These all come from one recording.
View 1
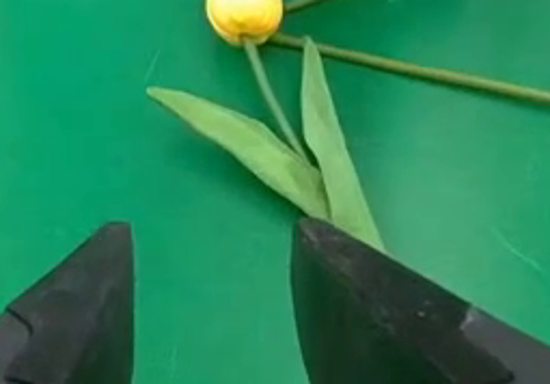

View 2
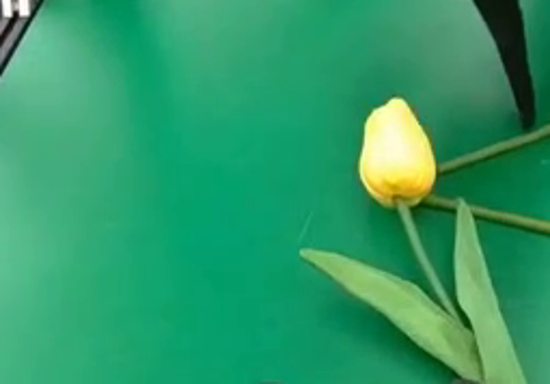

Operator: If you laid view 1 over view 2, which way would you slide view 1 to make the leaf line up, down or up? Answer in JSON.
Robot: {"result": "down"}
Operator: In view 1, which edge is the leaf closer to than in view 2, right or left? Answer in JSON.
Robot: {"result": "left"}
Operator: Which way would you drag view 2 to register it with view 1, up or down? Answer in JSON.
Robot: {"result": "up"}
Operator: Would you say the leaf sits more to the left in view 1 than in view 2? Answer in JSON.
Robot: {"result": "yes"}
